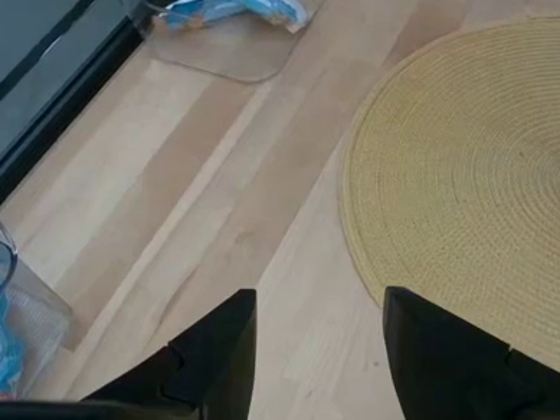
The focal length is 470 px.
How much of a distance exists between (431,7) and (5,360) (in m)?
0.487

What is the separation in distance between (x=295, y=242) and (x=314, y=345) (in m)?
0.080

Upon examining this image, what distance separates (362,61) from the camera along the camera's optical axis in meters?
0.451

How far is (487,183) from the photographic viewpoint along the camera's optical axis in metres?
0.362

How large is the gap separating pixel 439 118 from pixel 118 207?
27.9 centimetres

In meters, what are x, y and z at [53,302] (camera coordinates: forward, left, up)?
(0.338, 0.169, -0.069)

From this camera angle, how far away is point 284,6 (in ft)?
1.555

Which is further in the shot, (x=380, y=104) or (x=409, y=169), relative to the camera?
(x=380, y=104)

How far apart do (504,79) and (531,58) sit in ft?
0.124

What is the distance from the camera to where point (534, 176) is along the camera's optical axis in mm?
362

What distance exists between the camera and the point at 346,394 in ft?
0.956

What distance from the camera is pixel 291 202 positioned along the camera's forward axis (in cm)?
37.2

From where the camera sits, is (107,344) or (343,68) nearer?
(107,344)

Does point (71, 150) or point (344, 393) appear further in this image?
point (71, 150)

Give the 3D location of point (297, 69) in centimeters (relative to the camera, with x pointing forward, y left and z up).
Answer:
(45.4, -1.6, 13.4)

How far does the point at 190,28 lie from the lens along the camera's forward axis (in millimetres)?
501

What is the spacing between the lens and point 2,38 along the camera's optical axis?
2.165 meters

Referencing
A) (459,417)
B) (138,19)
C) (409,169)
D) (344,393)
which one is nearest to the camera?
(459,417)

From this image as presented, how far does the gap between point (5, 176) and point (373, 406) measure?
13.73 inches

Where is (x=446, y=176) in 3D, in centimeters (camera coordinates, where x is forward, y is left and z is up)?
(37.0, -13.0, 2.6)

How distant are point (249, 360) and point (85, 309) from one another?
0.284m

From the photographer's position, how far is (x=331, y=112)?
419 millimetres

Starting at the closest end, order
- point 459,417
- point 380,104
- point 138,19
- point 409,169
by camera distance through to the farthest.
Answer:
point 459,417, point 409,169, point 380,104, point 138,19
